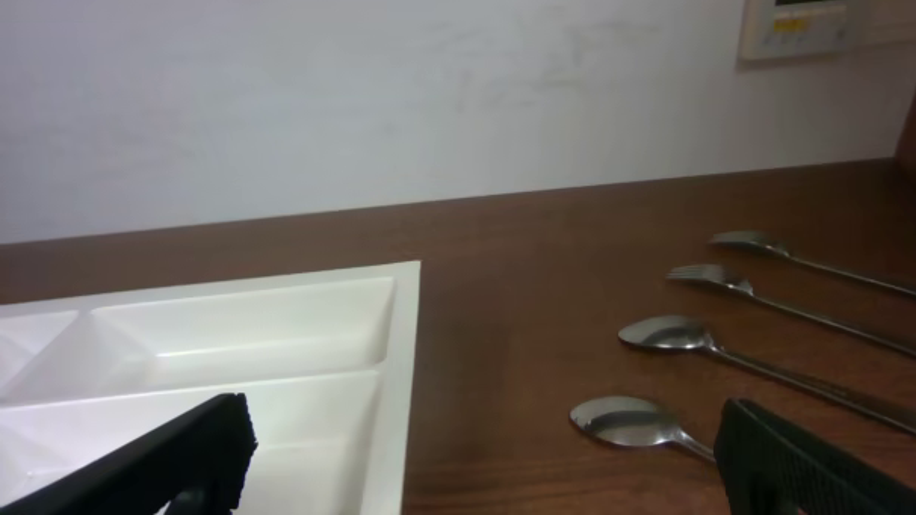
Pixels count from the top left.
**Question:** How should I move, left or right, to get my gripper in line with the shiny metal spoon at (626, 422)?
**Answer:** right

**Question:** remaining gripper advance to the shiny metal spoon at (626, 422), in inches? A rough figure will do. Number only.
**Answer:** 6

